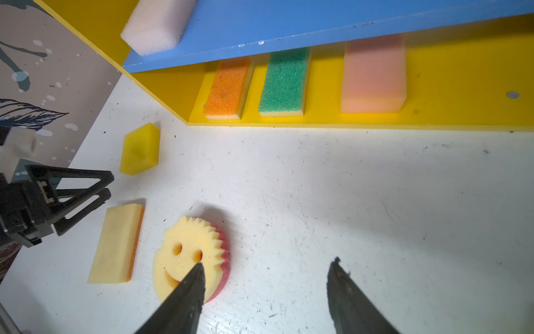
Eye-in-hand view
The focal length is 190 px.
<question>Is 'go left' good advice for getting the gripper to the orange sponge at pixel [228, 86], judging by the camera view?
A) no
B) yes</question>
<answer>B)</answer>
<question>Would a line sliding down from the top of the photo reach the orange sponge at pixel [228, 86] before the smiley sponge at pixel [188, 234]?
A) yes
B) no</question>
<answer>A)</answer>
